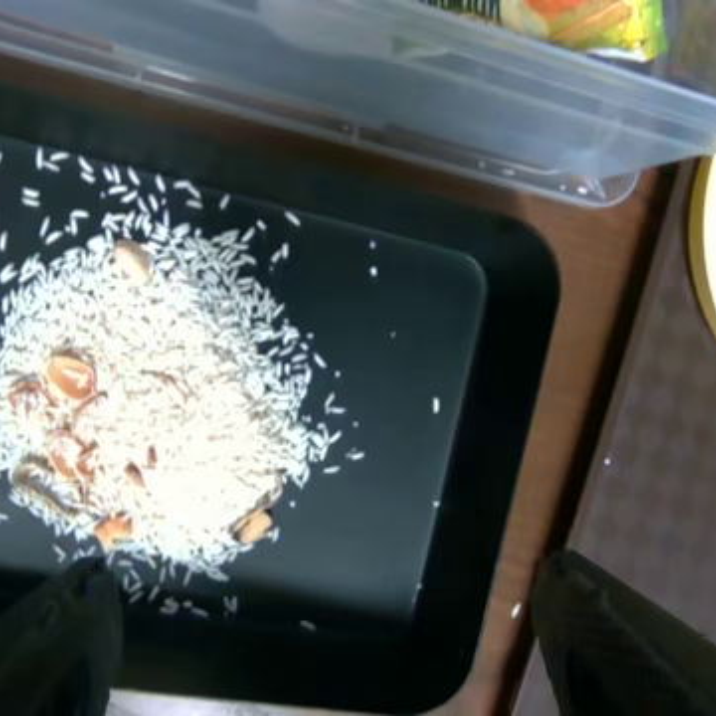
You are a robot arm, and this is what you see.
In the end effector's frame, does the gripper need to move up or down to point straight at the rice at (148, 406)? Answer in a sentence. In the gripper's own frame, the vertical direction toward the rice at (148, 406) is down.
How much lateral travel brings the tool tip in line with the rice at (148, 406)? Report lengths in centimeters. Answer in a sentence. Taken left-right from the claw, the rice at (148, 406) is located 6.6 centimeters to the left.
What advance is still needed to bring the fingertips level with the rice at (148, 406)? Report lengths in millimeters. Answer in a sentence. Counting only the direction the gripper points, the rice at (148, 406) is ahead of the jaw tips by 143 millimeters.
